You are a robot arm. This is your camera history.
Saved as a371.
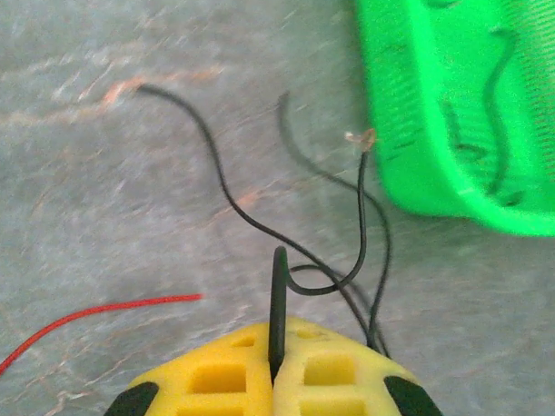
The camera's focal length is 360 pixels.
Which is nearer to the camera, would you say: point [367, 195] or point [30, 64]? Point [30, 64]
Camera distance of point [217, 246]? 9.3 inches
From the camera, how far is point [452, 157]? 7.8 inches
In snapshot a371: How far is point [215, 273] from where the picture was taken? 9.1 inches
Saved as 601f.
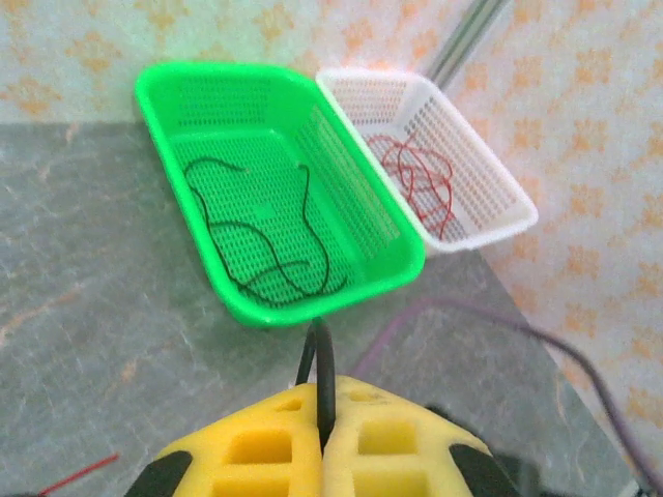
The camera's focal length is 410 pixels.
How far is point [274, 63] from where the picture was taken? 23.3 inches
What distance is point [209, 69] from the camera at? 21.0 inches
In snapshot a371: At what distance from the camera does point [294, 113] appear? 11.2 inches
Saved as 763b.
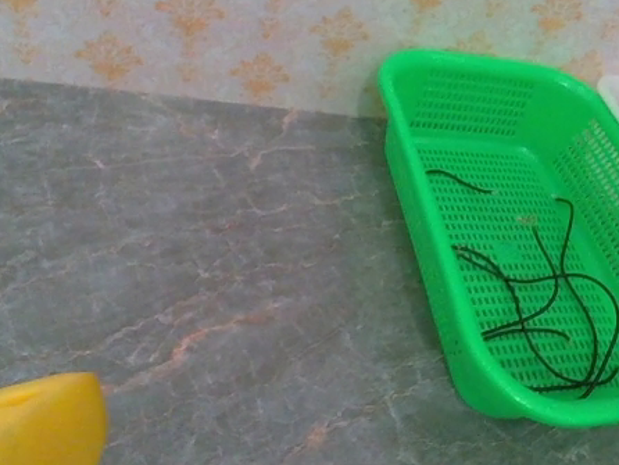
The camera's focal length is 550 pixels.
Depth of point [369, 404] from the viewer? 16.0 inches
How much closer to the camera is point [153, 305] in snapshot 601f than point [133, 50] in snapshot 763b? 3.4 inches
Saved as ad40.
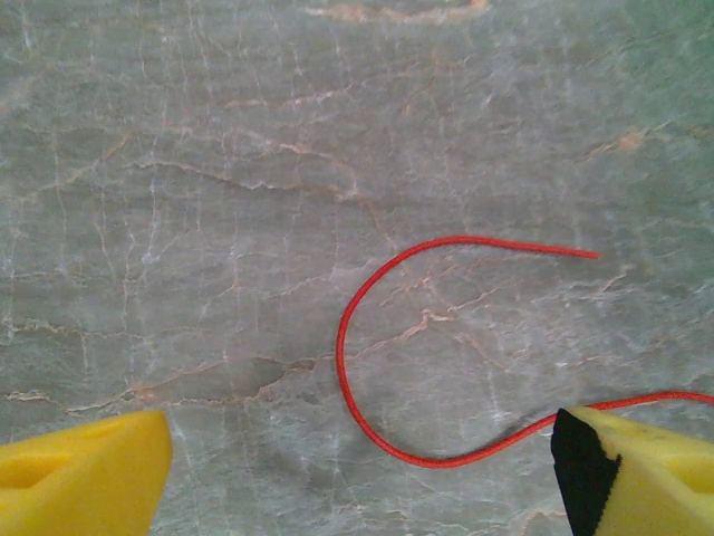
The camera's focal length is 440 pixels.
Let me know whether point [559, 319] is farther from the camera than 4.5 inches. Yes
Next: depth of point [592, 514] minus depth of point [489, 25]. -6.4 inches
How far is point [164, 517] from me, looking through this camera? 6.5 inches
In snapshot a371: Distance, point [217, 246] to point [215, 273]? 0.7 inches
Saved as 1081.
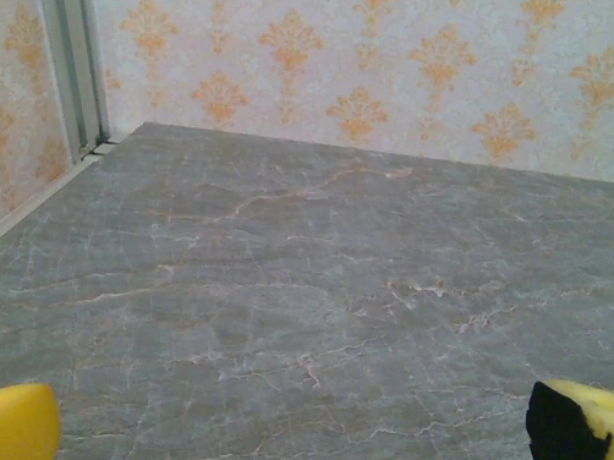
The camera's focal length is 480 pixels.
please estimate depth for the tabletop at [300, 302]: 11.6 inches
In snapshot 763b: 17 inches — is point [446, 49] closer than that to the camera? No
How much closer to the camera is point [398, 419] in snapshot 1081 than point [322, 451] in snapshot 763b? 5.9 inches
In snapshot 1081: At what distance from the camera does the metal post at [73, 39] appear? 18.0 inches
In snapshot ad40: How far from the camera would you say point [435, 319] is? 7.8 inches
